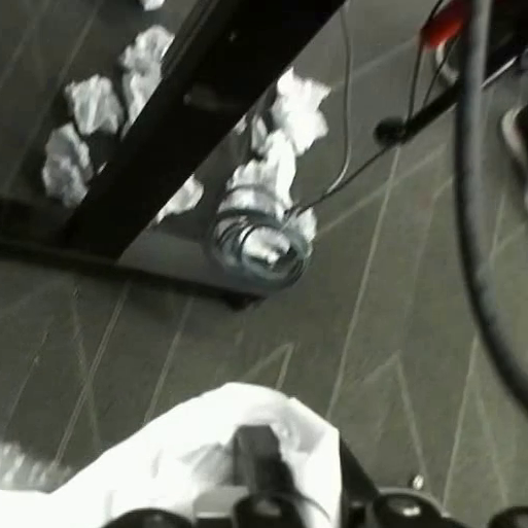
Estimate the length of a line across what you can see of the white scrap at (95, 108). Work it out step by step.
Real size ≈ 8.5 cm
Edges: (86, 79), (103, 131)
Apparent size = √((103 - 86)² + (131 - 79)²) = 55 px
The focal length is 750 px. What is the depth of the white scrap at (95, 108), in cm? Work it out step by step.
Depth = focal length × real size / apparent size = 750 × 8.5 / 55 = 115.9 cm
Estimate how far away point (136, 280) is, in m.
1.19
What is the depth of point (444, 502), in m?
1.33
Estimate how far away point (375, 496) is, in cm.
13.2
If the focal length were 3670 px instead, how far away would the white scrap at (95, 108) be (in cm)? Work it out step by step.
Depth = focal length × real size / apparent size = 3670 × 8.5 / 55 = 567.2 cm
